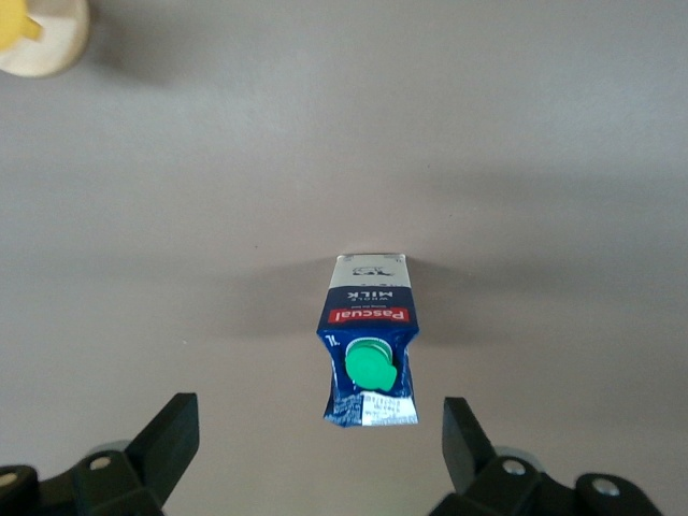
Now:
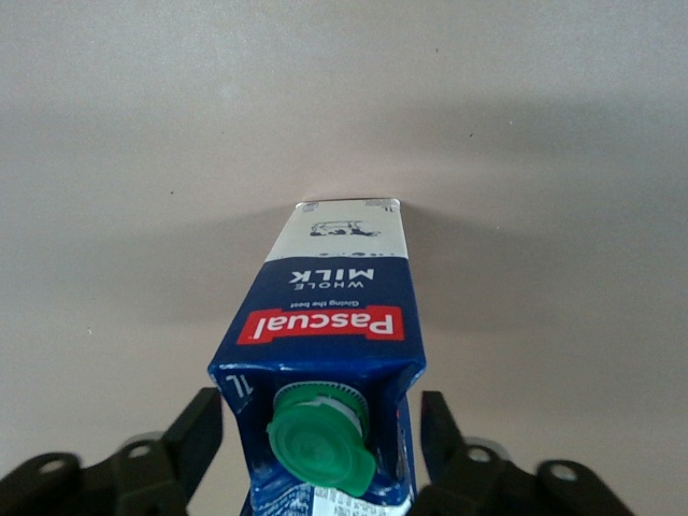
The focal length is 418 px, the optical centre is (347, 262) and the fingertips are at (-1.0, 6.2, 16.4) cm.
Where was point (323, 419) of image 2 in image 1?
[372, 353]
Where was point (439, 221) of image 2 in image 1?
[430, 269]
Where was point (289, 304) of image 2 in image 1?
[350, 307]
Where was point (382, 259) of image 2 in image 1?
[396, 287]
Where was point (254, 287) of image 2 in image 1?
[328, 299]
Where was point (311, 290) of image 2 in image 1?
[360, 301]
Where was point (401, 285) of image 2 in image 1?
[407, 299]
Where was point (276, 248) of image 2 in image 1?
[334, 281]
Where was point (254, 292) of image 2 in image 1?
[329, 301]
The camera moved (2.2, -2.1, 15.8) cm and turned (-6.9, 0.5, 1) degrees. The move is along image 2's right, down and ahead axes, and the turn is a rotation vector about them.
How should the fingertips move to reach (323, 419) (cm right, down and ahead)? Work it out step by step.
Same point in image 1: (372, 353)
Lens distortion: small
Corrected for the turn = (372, 353) rotated by (6.9, -0.5, -1) degrees = (369, 301)
Parallax in y = 301 − 419 = -118 px
Pixels from centre = 301 − 262 = 39 px
Depth = (focal length × move down − pixels from centre × move ahead) / parallax = (418 × (-2.1) − 39 × 15.8) / (-118) = (-877.8 − 616.2) / (-118) = -1494 / (-118) = 12.7 cm
Right of the camera = (x − centre x) × depth / focal length = (323 − 347) × 12.7 / 418 = -0.7 cm
Down from the camera = (y − centre y) × depth / focal length = (419 − 262) × 12.7 / 418 = 4.8 cm
From the fingertips = (right, down, depth) − fingertips = (-0.7, 4.8, 12.7) − (-1.0, 6.2, 16.4) = (0.3, -1.4, -3.7) cm
Is that point where the fingertips would close? maybe
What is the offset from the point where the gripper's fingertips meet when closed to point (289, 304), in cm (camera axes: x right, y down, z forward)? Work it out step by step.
Same point in image 1: (350, 307)
Lens distortion: small
Corrected for the turn = (350, 307) rotated by (6.9, -0.5, -1) degrees = (347, 256)
Parallax in x = 347 − 289 = 58 px
Pixels from centre = 347 − 347 = 0 px
Depth = (focal length × move right − pixels from centre × move ahead) / parallax = (418 × 2.2 − 0 × 15.8) / 58 = (919.6 − 0) / 58 = 919.6 / 58 = 15.9 cm
Right of the camera = (x − centre x) × depth / focal length = (289 − 347) × 15.9 / 418 = -2.2 cm
Down from the camera = (y − centre y) × depth / focal length = (304 − 262) × 15.9 / 418 = 1.6 cm
From the fingertips = (right, down, depth) − fingertips = (-2.2, 1.6, 15.9) − (-1.0, 6.2, 16.4) = (-1.2, -4.6, -0.5) cm
Is that point where the fingertips would close? no
